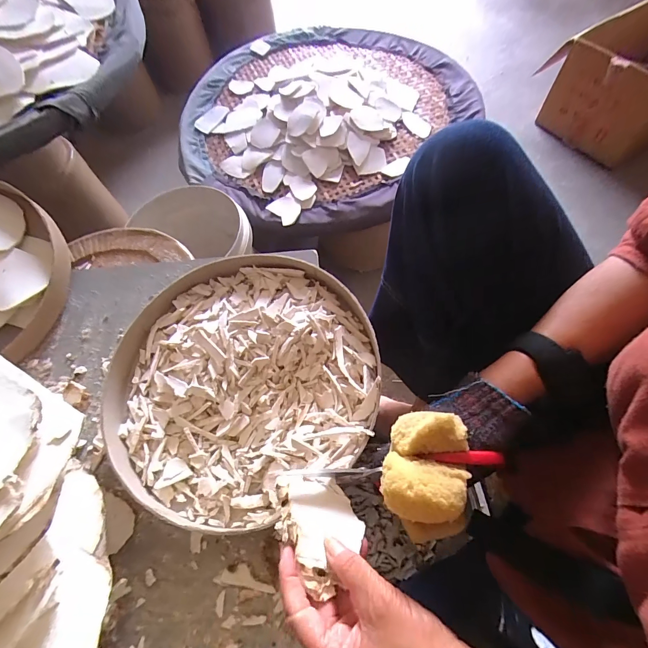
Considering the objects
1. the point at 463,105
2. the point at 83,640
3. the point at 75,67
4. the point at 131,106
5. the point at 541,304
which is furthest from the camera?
the point at 131,106

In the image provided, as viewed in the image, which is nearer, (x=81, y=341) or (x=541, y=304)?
(x=541, y=304)

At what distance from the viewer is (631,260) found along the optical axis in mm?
277

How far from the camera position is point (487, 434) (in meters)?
0.265

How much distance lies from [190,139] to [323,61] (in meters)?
0.429

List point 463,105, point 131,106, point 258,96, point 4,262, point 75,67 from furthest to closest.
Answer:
point 131,106 → point 258,96 → point 463,105 → point 75,67 → point 4,262

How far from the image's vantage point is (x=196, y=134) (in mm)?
972

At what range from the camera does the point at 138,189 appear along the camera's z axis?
1.291m

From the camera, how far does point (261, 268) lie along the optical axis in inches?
17.50

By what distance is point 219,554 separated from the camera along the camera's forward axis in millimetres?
338

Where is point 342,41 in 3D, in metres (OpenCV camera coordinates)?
(0.054, -0.812, 0.977)

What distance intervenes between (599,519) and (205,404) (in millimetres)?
368

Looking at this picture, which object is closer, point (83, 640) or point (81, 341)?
point (83, 640)

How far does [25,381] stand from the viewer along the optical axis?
268 millimetres

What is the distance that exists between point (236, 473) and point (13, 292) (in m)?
0.370

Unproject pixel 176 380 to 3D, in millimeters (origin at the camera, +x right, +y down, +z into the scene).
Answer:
(-165, 63, 381)

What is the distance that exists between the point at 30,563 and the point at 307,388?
0.867ft

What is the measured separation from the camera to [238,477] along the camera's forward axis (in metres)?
0.356

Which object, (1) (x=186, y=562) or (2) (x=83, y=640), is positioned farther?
(1) (x=186, y=562)

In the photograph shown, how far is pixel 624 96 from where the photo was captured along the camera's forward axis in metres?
0.954

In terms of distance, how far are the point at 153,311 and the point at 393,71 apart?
0.932 m

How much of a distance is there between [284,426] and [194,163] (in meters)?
0.850

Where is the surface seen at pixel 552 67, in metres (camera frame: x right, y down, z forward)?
(0.738, -0.829, 1.099)
